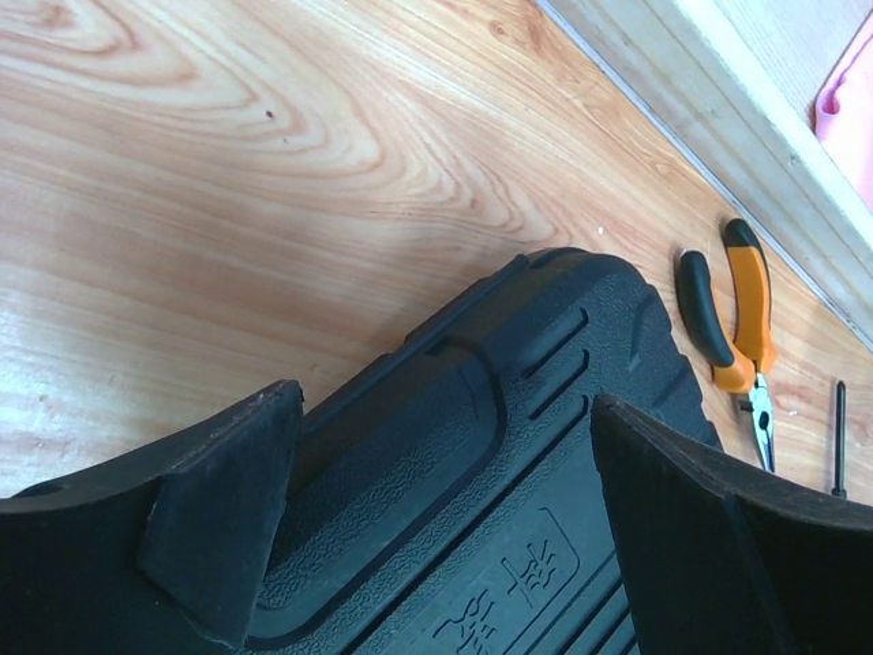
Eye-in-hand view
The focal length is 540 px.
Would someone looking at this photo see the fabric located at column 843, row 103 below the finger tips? no
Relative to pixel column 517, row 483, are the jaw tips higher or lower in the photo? higher
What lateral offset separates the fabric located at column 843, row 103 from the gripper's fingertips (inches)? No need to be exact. right: 10 inches
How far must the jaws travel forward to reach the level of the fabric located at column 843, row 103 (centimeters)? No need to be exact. 26 centimeters
